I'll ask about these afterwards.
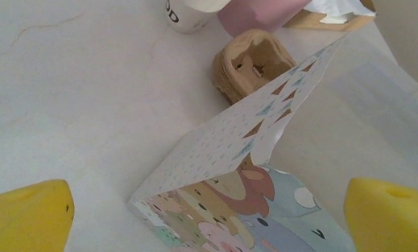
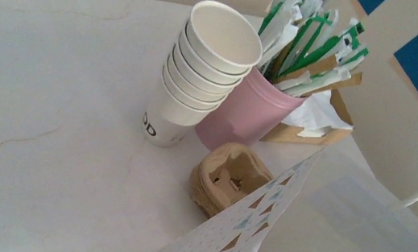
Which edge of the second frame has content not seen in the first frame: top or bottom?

Top.

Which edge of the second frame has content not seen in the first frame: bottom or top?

Top.

